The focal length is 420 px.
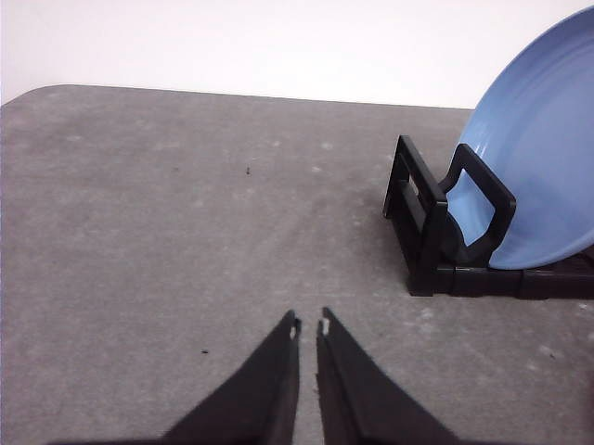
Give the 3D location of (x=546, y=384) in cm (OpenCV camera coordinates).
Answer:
(14.1, 9.7, 25.3)

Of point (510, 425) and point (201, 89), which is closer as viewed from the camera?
point (510, 425)

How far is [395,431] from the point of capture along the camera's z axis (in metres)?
0.070

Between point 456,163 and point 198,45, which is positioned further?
point 198,45

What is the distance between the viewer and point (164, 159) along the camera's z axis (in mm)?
471

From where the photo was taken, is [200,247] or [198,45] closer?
[200,247]

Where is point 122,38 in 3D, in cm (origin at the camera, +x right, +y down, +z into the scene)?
(-28.4, -27.9, 64.4)

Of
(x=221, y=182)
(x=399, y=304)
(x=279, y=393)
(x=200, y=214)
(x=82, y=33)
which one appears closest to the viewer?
(x=279, y=393)

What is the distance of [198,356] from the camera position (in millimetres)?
251

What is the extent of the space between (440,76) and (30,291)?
629 millimetres

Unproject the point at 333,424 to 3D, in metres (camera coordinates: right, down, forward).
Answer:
(0.005, 0.043, 0.089)

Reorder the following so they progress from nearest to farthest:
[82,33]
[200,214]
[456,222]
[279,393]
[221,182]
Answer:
[279,393] < [456,222] < [200,214] < [221,182] < [82,33]

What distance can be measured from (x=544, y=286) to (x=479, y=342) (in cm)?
7.6

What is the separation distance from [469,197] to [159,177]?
0.303 m

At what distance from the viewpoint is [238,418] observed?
0.238 ft

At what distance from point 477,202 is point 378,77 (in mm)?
387

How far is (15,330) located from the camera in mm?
257

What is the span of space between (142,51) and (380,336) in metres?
0.593

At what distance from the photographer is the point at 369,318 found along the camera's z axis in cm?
28.8

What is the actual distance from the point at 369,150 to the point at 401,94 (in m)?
0.212

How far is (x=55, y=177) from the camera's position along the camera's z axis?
1.378 feet

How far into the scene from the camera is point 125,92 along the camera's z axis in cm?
66.1

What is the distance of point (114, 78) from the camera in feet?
2.216
